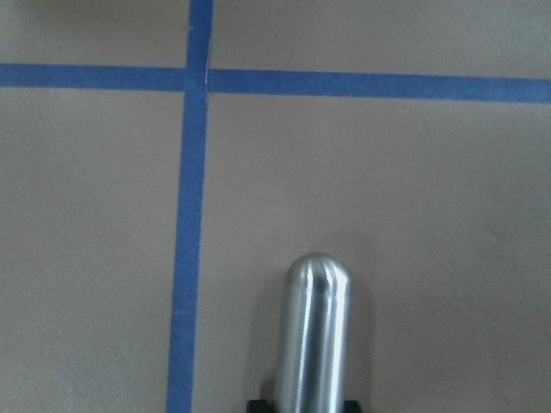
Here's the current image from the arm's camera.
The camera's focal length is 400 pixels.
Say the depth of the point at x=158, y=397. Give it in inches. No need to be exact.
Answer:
approx. 6 inches
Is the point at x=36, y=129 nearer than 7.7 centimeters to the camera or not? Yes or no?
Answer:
no
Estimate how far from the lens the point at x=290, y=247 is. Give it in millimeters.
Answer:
approx. 157 millimeters
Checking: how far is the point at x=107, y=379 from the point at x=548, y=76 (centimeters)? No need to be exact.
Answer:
approx. 21 centimeters
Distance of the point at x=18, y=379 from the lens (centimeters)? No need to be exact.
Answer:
approx. 16 centimeters
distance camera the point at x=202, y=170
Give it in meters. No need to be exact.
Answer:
approx. 0.16 meters
